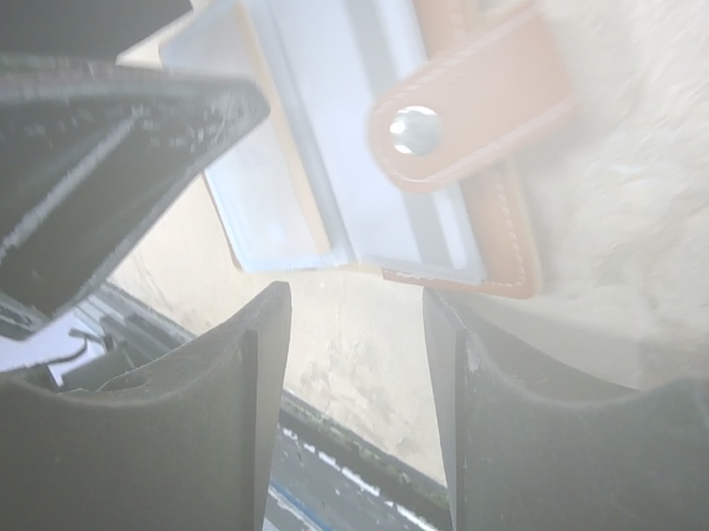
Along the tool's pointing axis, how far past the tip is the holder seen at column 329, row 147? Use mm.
approximately 28 mm
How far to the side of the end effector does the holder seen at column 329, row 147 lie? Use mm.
8 mm left
